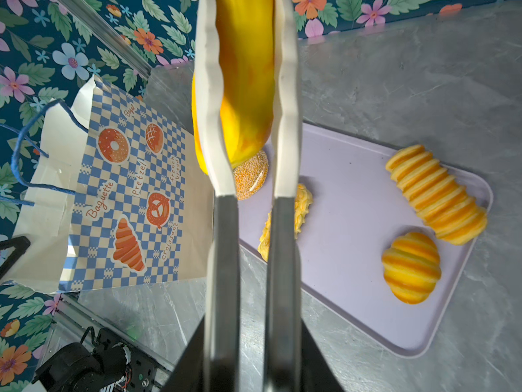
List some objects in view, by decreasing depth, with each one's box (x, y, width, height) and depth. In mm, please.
- small yellow bread roll: [233, 150, 36, 50]; 431 mm
- light purple tray: [239, 124, 254, 233]; 384 mm
- paper bag: [59, 77, 154, 214]; 335 mm
- small yellow bread roll: [386, 145, 101, 100]; 305 mm
- small yellow bread roll: [382, 232, 59, 72]; 295 mm

